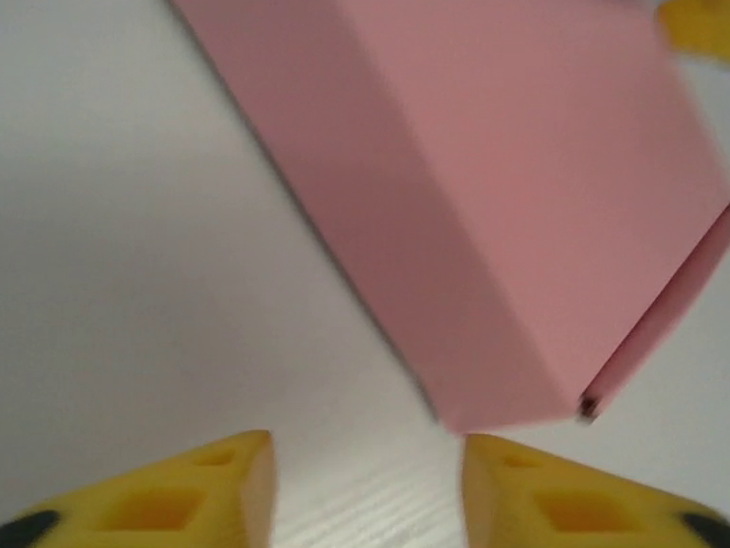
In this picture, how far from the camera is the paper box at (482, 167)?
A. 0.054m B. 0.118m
B. 0.118m
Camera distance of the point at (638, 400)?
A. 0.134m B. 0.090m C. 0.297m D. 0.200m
D. 0.200m
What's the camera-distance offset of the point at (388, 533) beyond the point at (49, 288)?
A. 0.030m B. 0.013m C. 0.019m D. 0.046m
A. 0.030m
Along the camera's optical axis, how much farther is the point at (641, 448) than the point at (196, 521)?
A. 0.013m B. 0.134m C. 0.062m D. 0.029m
B. 0.134m
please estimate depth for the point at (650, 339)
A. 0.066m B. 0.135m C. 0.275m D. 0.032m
B. 0.135m
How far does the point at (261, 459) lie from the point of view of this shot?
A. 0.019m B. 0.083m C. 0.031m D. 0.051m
B. 0.083m
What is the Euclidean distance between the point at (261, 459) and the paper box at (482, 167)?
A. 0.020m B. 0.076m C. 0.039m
B. 0.076m
